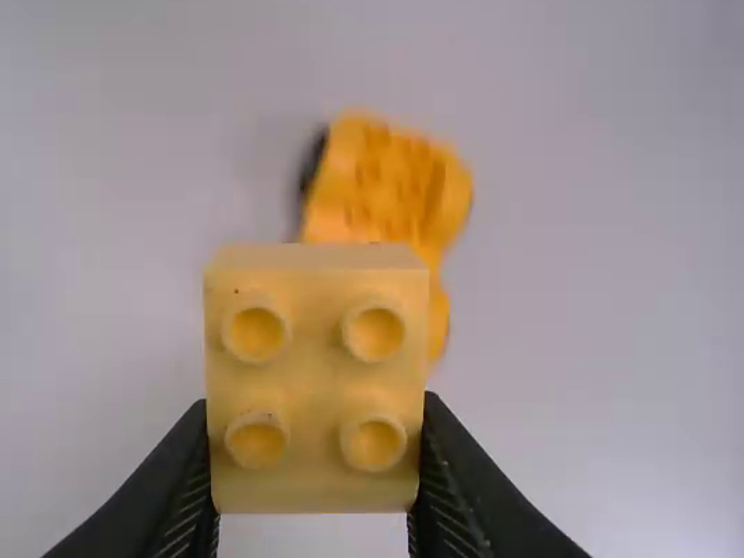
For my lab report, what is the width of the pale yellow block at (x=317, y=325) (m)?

0.032 metres

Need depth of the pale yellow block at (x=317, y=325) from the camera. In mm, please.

78 millimetres

